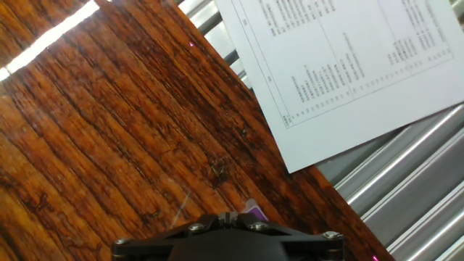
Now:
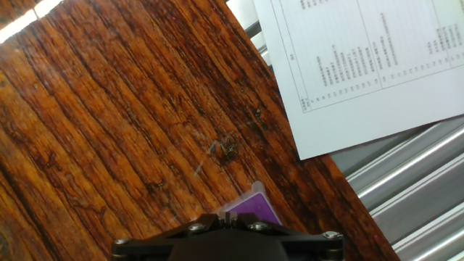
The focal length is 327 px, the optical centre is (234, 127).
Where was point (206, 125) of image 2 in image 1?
[195, 150]
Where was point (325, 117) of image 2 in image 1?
[307, 131]
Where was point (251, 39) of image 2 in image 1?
[231, 66]
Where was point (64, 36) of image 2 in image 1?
[51, 79]
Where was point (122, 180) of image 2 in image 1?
[116, 213]
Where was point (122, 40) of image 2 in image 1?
[109, 78]
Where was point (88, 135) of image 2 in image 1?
[79, 173]
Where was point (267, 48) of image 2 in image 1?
[246, 73]
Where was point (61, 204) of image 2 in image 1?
[54, 246]
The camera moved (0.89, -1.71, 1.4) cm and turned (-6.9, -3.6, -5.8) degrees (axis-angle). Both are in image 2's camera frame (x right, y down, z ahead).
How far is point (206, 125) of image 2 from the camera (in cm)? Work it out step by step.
In image 1: (195, 150)
Lens distortion: small
With the camera's turn undone = (195, 150) rotated by (6.9, 3.6, 5.8) degrees = (216, 108)
Disparity in y = 108 - 125 = -17 px
Pixels from centre = 108 - 127 = -19 px
Depth = (focal length * move down - pixels from centre * move ahead) / disparity = (327 * (-1.71) - (-19) * 1.4) / (-17) = (-559.17 - (-26.6)) / (-17) = -532.57 / (-17) = 31.3 cm
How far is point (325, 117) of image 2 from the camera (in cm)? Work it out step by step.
In image 1: (307, 131)
Lens distortion: small
With the camera's turn undone = (307, 131) rotated by (6.9, 3.6, 5.8) degrees = (330, 100)
Disparity in y = 100 - 117 = -17 px
Pixels from centre = 100 - 127 = -27 px
Depth = (focal length * move down - pixels from centre * move ahead) / disparity = (327 * (-1.71) - (-27) * 1.4) / (-17) = (-559.17 - (-37.8)) / (-17) = -521.37 / (-17) = 30.7 cm
